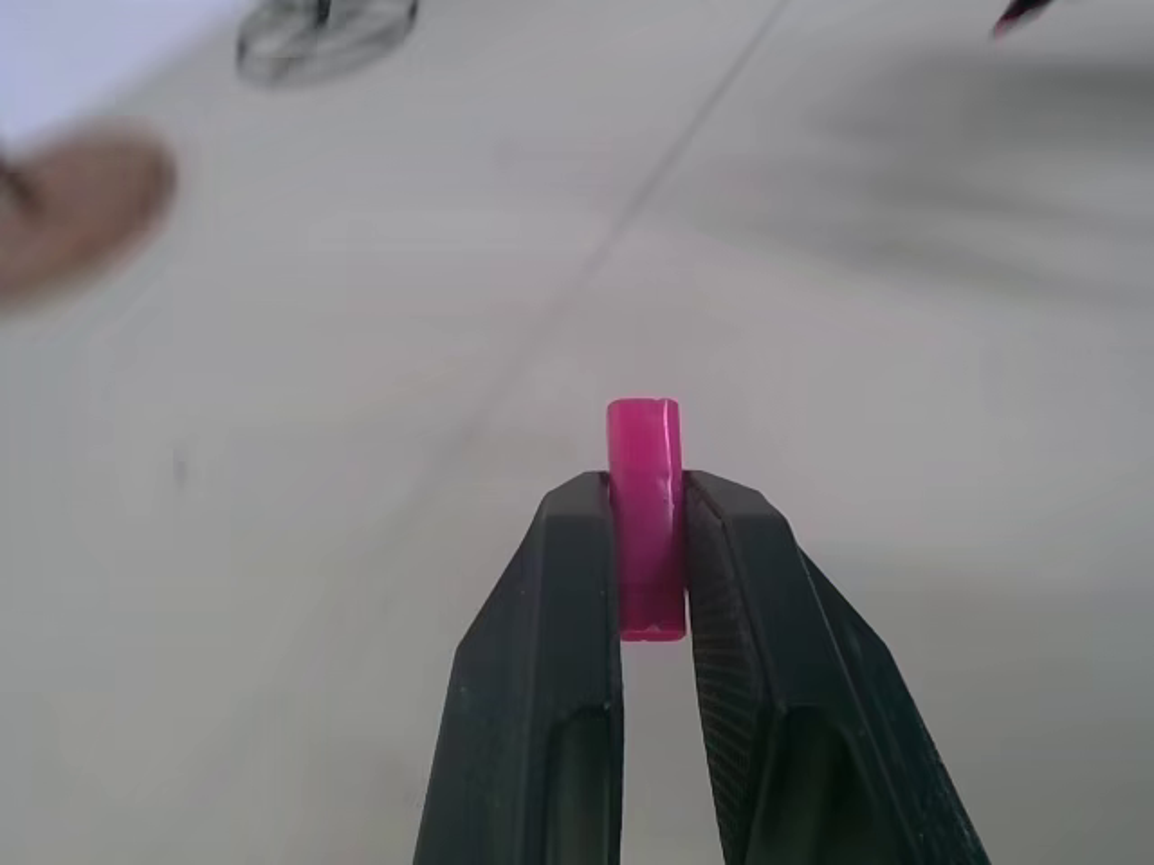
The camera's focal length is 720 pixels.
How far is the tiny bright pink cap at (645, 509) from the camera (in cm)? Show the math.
Actual size ≈ 3.1 cm
Edges: (642, 398), (649, 639)
Size in pixels = √((649 − 642)² + (639 − 398)²) = 241 px
Distance from the camera = focal length × actual size / size in pixels = 720 × 3.1 / 241 = 9.3 cm
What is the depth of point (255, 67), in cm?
46.9
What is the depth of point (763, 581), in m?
0.07
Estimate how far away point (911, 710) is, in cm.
6.1
